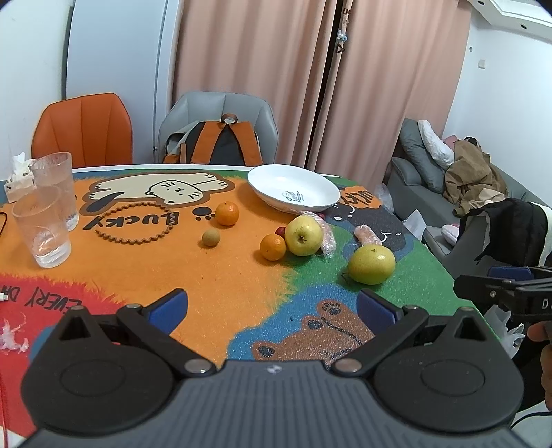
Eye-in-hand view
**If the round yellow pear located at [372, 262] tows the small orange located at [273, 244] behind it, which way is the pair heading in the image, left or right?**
right

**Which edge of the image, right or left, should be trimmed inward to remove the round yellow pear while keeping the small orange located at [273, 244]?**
right

